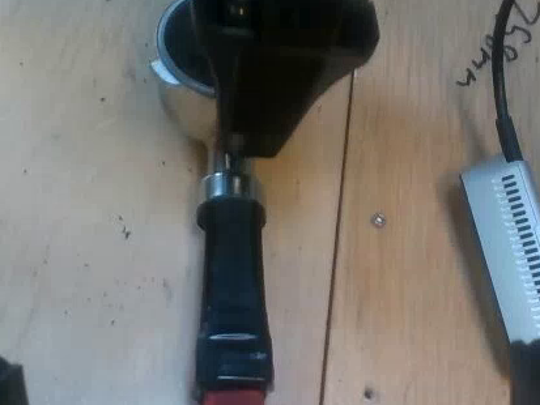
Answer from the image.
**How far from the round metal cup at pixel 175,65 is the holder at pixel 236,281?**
83 mm

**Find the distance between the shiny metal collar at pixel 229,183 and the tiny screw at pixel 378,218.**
68 mm

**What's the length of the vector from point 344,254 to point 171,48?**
103 mm

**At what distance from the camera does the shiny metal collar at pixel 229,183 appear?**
290 mm

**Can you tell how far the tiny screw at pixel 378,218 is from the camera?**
322 mm

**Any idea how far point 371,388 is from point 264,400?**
45 mm

